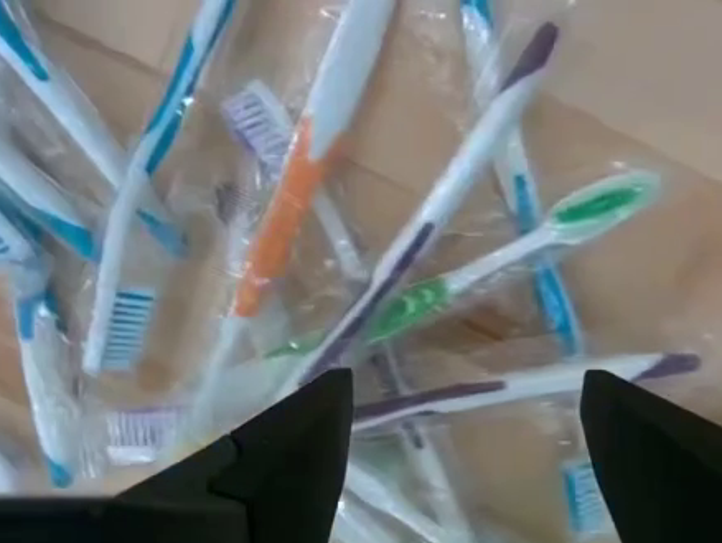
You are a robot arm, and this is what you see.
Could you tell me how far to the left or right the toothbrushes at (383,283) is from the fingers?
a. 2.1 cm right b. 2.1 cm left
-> b. 2.1 cm left
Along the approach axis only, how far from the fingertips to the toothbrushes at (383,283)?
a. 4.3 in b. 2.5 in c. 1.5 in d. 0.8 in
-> b. 2.5 in
